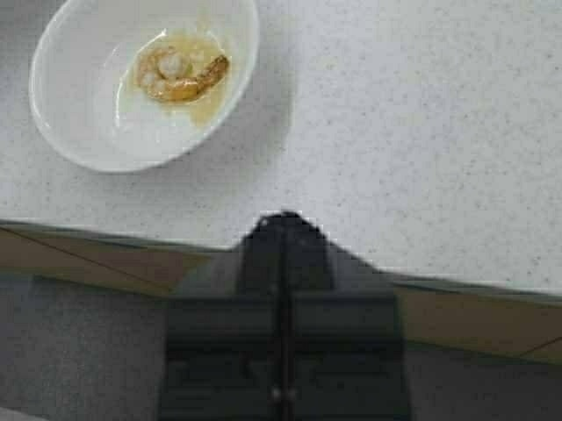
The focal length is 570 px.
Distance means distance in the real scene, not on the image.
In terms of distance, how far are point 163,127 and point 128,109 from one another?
0.030 meters

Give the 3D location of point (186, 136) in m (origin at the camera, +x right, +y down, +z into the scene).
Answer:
(-0.072, -0.037, 0.343)

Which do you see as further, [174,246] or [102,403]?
[102,403]

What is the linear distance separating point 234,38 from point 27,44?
0.180 metres

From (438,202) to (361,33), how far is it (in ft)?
0.390

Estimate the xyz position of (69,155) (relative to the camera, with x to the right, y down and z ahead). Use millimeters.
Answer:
(-132, -23, 314)

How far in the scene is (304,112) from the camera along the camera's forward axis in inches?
13.58

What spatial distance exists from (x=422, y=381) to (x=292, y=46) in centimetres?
99.6

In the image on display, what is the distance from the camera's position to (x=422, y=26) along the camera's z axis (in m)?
0.346

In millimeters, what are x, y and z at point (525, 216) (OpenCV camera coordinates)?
(119, 11, 304)

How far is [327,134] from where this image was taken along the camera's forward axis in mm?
338

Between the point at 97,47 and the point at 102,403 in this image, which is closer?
the point at 97,47

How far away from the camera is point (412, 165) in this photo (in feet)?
1.058

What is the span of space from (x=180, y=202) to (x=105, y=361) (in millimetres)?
1077

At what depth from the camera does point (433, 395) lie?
3.886 ft

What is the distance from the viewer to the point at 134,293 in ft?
4.289

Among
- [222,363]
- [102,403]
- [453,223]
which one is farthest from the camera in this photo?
[102,403]

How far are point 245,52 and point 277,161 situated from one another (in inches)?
2.63

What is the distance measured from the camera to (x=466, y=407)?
3.835ft

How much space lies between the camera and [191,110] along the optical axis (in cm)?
35.2

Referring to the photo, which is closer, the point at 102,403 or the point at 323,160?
the point at 323,160

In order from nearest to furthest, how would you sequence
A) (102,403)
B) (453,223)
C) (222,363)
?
1. (222,363)
2. (453,223)
3. (102,403)

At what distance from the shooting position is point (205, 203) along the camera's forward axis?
341 mm
